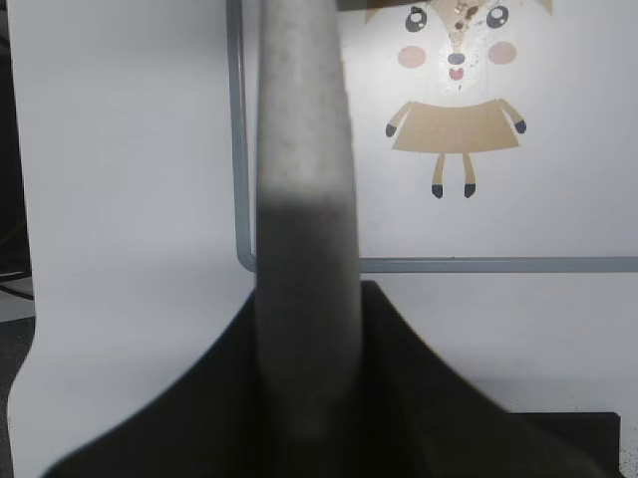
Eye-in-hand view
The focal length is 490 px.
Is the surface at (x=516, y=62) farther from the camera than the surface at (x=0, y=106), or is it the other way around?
the surface at (x=0, y=106)
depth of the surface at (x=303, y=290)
around 8.8 cm
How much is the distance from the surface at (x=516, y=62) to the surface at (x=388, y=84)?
around 6.2 cm
